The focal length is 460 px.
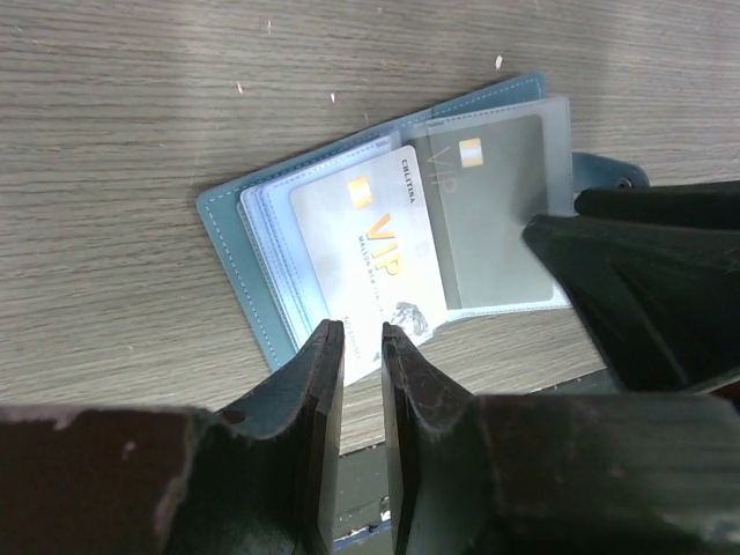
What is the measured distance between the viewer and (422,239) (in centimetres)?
19.4

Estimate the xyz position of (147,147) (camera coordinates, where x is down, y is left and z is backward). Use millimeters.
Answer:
(-44, 74, -148)

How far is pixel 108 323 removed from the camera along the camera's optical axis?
16.1 cm

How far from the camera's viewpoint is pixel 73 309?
0.507 feet

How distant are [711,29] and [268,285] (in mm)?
283

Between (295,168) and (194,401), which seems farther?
(194,401)

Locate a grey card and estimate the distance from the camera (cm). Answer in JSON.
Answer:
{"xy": [489, 209], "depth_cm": 19.1}

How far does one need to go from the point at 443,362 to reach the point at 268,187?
5.41 inches

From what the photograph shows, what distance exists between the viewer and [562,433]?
33 millimetres

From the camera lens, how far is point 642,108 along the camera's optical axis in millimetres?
250

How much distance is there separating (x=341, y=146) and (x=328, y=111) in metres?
0.01

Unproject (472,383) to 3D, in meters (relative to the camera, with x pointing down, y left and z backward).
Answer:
(0.060, -0.058, -0.262)

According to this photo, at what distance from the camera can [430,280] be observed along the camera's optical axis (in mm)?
203

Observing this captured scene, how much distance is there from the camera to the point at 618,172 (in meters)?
0.20

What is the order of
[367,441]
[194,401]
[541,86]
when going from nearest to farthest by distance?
[194,401], [541,86], [367,441]

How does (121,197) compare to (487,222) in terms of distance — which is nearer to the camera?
(121,197)

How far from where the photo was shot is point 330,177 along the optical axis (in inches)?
6.57

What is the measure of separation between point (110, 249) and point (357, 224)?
0.09 meters
